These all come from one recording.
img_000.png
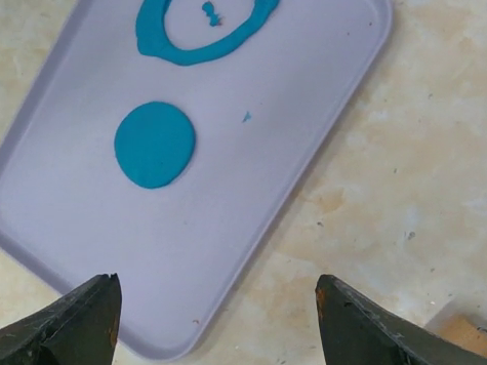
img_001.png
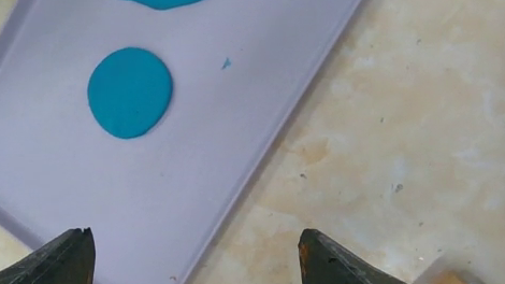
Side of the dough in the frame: left.
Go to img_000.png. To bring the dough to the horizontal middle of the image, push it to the right.
